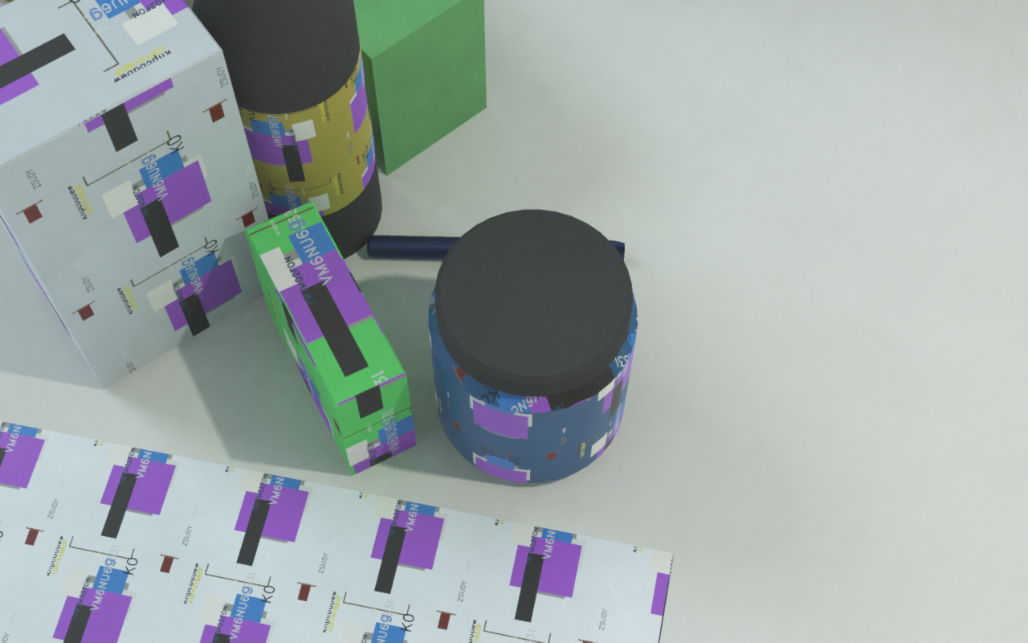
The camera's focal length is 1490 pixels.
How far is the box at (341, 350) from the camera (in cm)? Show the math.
Real size ≈ 10.8 cm
Edge pixels: (274, 217), (394, 455)
Size in pixels = √((394 - 274)² + (455 - 217)²) = 267 px
Distance = focal length × real size / size in pixels = 1490 × 10.8 / 267 = 60.3 cm
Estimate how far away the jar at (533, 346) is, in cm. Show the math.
Real size ≈ 7.6 cm
Edge pixels: (430, 346), (634, 346)
Size in pixels = 634 - 430 = 204 px
Distance = focal length × real size / size in pixels = 1490 × 7.6 / 204 = 55.5 cm
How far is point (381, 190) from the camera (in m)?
0.677
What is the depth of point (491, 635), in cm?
58.3
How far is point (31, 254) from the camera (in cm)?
53.1
